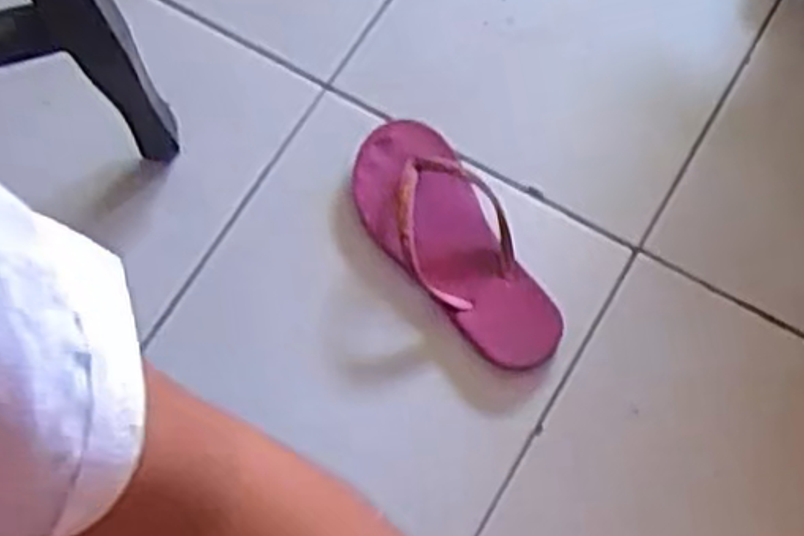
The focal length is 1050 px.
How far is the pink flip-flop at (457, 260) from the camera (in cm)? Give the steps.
Opposite edges: (363, 141), (557, 349)
Physical size ≈ 22.1 cm
Apparent size = sqrt((557 - 363)^2 + (349 - 141)^2) = 284 px
Distance from the camera = focal length * physical size / apparent size = 1050 * 22.1 / 284 = 81.7 cm
